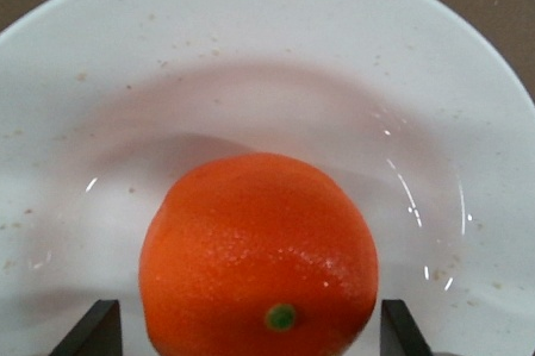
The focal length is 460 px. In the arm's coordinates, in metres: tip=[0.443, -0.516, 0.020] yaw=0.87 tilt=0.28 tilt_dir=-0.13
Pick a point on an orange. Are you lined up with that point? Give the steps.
Orange: at (259, 269)
Going straight down, the gripper lands at: (251, 311)
Offset right in the image ≈ 0.001 m
Offset up in the image ≈ 0.039 m
Image right, in the arm's axes = (cos(yaw), sin(yaw)) = (cos(0.87), sin(0.87)) = (0.645, 0.764)
Image up, in the arm's axes = (-sin(yaw), cos(yaw)) = (-0.764, 0.645)
Move = offset right × image right + offset up × image up = 0.001 × (0.645, 0.764) + 0.039 × (-0.764, 0.645) = (-0.029, 0.026) m
New position = tip + move = (0.443, -0.516) + (-0.029, 0.026) = (0.414, -0.490) m
Distance to move = √((-0.029)² + 0.026²) = 0.039 m
Lined up (within 0.02 m)? 0.039 ≥ 0.02, so no
